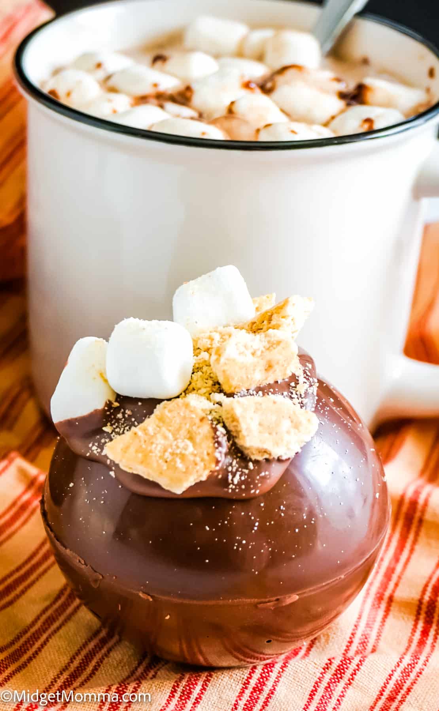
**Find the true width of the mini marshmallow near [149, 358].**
Approximately 13 millimeters.

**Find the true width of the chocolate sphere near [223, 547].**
Approximately 59 millimeters.

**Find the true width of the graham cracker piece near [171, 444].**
Approximately 18 millimeters.

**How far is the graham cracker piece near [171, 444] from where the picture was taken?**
Approximately 202 millimeters.

